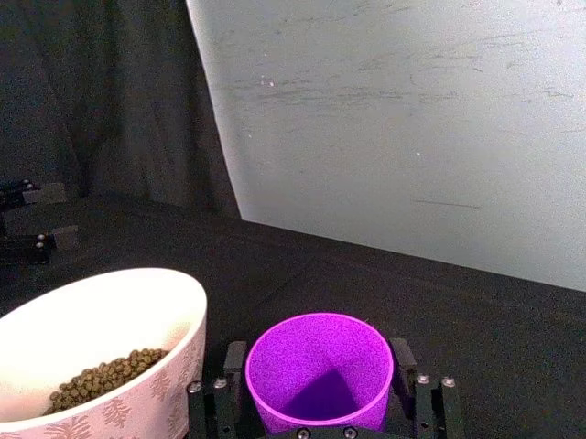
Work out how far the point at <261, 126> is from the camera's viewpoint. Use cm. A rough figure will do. about 85cm
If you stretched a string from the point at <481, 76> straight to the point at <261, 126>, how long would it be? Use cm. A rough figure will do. about 47cm
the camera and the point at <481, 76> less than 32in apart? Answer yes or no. yes
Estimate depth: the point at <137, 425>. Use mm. about 174mm
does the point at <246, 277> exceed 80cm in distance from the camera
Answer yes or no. no
